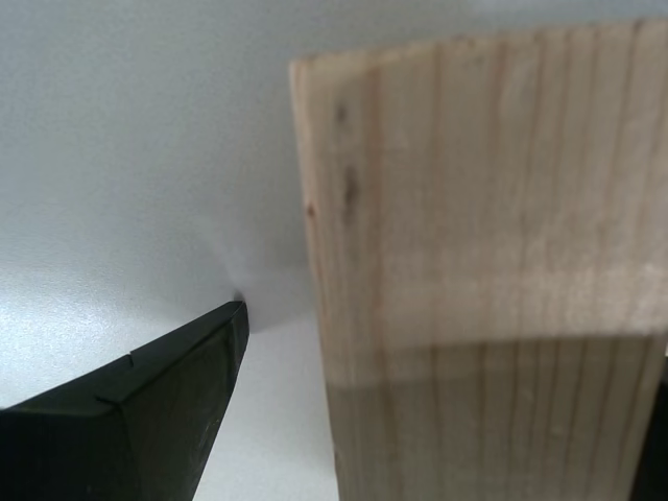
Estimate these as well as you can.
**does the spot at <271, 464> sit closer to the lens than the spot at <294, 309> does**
No.

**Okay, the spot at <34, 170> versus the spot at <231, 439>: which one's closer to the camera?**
The spot at <34, 170>.

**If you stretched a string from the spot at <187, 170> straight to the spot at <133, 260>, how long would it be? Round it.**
About 1 inch.

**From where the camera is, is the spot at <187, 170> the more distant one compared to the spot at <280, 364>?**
No.

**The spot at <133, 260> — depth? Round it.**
About 4 inches.

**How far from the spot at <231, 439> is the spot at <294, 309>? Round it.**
About 2 inches.

